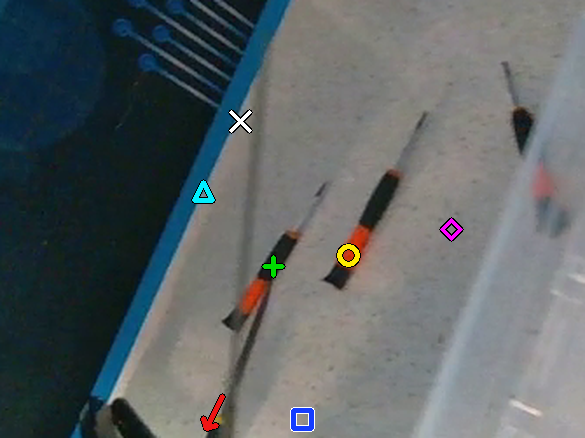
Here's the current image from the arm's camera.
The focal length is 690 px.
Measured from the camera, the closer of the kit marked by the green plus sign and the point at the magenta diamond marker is the point at the magenta diamond marker.
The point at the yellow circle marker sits 19.3 inches from the camera.
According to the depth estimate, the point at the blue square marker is 18.4 inches from the camera.
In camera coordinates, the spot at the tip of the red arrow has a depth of 21.6 inches.
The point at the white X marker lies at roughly 29.5 inches from the camera.
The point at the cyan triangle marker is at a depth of 30.0 inches.
